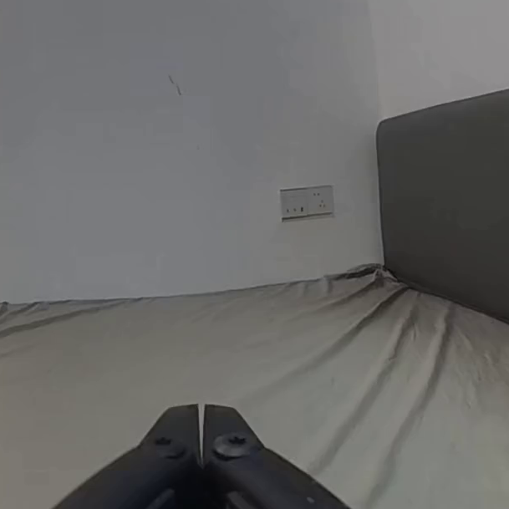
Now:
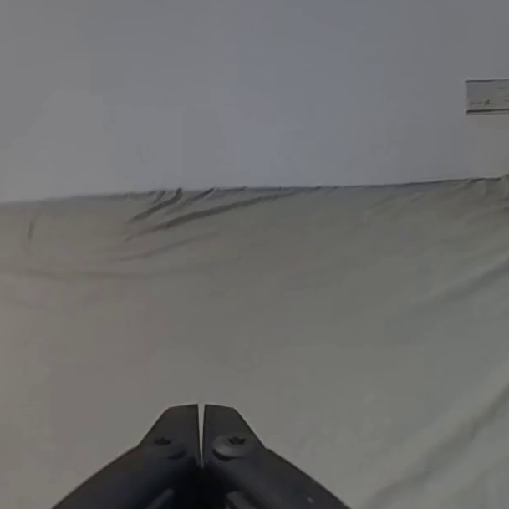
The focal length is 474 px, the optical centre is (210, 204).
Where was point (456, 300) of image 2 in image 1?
[255, 401]
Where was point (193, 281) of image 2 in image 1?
[5, 393]
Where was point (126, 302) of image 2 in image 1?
out of view
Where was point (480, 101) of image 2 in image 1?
[295, 208]
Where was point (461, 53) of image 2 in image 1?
[277, 164]
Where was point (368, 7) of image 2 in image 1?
[186, 124]
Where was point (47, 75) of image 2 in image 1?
out of view
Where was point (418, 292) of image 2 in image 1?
[218, 396]
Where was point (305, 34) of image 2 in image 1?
[126, 150]
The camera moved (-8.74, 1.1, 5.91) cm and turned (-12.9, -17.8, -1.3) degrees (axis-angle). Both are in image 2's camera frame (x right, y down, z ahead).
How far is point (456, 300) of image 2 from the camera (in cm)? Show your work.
Same point in image 1: (255, 401)
Lens distortion: too large to triangulate
Depth ≈ 67.2 cm
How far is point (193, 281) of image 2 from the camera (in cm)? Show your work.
Same point in image 1: (5, 393)
Lens distortion: too large to triangulate
Depth ≈ 86.9 cm
